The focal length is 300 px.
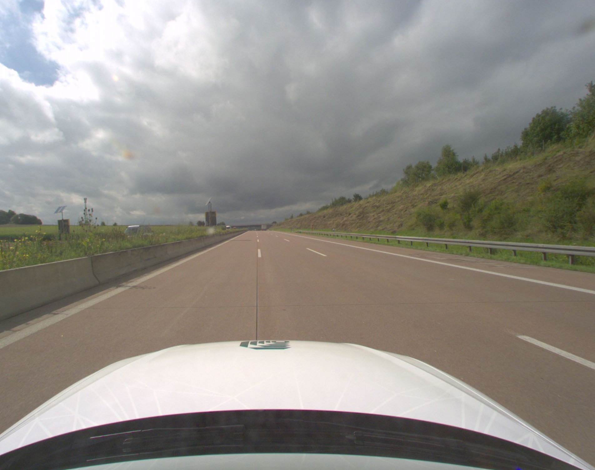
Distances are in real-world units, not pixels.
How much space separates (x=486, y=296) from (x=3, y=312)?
931 centimetres

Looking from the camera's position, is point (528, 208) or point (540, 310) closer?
point (540, 310)

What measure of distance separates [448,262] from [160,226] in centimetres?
1666

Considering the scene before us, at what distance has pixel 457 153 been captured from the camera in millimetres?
51865

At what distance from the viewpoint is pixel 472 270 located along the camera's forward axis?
35.5 ft

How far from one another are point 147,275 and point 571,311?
10266 millimetres

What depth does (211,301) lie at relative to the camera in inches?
241

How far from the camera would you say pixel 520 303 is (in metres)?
6.36

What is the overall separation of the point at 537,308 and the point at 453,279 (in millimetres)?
3005

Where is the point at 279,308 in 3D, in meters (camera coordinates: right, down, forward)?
(-0.37, 1.35, 5.67)

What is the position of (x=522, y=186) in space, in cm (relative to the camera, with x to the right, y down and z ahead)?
(1676, -370, 2528)

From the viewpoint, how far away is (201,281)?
8.38 metres

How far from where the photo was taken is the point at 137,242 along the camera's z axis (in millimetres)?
11622

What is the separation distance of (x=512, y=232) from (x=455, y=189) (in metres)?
16.9

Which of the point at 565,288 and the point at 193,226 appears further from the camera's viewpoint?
the point at 193,226

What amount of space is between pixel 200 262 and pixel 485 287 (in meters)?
10.1

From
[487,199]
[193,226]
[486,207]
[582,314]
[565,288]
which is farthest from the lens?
[487,199]

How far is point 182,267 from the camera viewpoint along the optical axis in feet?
37.4

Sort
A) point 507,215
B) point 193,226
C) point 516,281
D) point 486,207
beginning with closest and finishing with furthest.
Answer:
1. point 516,281
2. point 507,215
3. point 486,207
4. point 193,226

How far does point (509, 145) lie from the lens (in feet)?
137

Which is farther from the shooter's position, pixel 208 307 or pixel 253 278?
pixel 253 278

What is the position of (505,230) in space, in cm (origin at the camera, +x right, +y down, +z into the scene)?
(1221, -33, 1988)

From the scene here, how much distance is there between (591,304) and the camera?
6.43m
